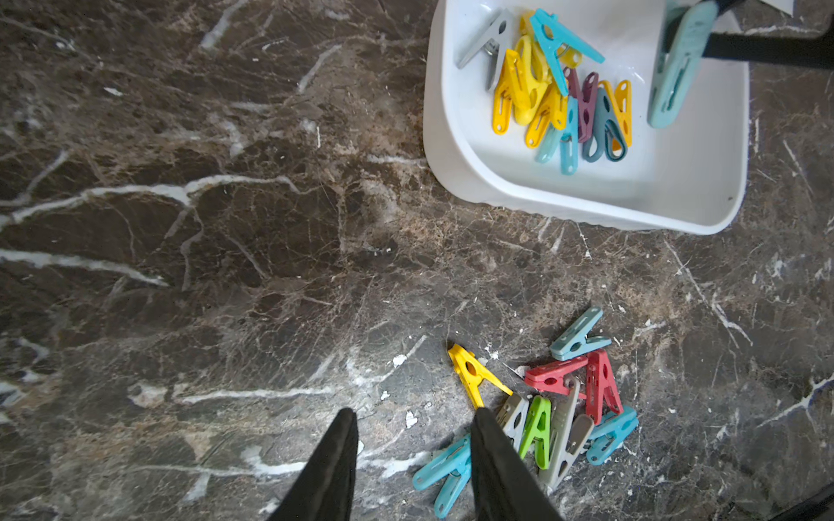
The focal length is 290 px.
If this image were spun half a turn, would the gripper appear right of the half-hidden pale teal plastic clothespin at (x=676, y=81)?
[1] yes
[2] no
[1]
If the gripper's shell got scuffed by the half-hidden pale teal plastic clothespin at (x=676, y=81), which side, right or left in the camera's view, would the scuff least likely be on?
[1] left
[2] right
[1]
